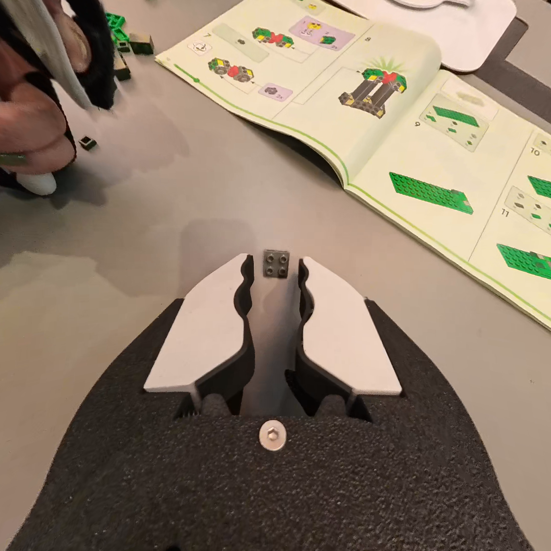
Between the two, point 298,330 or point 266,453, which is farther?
point 298,330

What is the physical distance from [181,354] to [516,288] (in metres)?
0.219

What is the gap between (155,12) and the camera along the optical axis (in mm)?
209

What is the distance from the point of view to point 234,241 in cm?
15.5

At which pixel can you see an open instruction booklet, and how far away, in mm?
(387,134), 191 mm

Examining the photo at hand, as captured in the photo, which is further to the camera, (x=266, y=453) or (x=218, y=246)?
(x=218, y=246)

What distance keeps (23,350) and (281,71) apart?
27.0cm

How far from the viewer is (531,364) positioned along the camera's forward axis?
0.150 meters

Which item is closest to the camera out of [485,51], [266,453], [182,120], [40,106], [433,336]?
[266,453]

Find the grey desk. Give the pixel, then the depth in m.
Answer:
[149,253], 0.147 m

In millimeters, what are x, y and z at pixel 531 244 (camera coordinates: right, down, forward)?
(194, -24, 175)

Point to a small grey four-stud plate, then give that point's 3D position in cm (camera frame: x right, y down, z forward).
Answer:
(276, 264), at (0.1, -0.7, 15.3)

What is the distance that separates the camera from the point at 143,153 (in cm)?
16.7

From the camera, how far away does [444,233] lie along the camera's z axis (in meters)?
0.170

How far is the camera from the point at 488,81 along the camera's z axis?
227mm

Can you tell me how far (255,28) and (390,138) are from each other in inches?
6.43

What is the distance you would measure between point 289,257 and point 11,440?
17.3 cm

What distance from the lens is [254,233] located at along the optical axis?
6.23 inches

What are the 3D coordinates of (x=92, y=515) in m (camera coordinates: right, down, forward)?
(-0.031, 0.041, 0.039)

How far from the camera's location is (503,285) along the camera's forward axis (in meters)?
0.162
